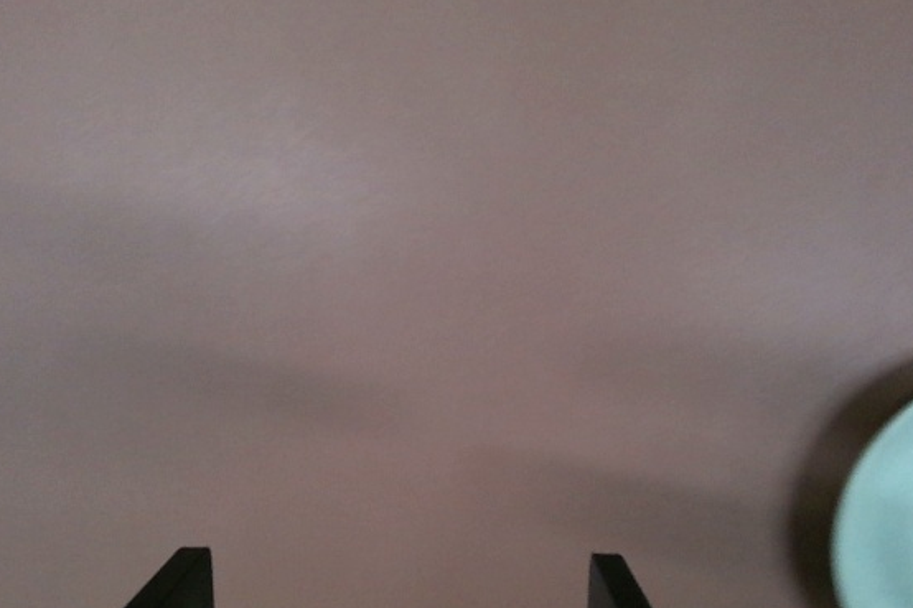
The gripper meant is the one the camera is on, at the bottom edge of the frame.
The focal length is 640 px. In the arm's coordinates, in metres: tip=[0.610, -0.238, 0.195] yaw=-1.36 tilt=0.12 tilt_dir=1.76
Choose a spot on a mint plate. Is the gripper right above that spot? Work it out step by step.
Mint plate: pixel (907, 551)
Where the gripper would land: (468, 423)
Error right in the picture ≈ 0.230 m
Error up in the picture ≈ -0.064 m
Picture right, in the arm's axes = (cos(yaw), sin(yaw)) = (cos(-1.36), sin(-1.36)) = (0.209, -0.978)
Picture up, in the arm's axes = (-sin(yaw), cos(yaw)) = (0.978, 0.209)
Move = error right * picture right + error up * picture up = 0.230 * (0.209, -0.978) + (-0.064) * (0.978, 0.209) = (-0.015, -0.238) m
New position = tip + move = (0.610, -0.238) + (-0.015, -0.238) = (0.595, -0.476) m
Length of the move = sqrt((-0.015)^2 + (-0.238)^2) = 0.238 m
Lined up (within 0.02 m)? 0.238 >= 0.02, so no
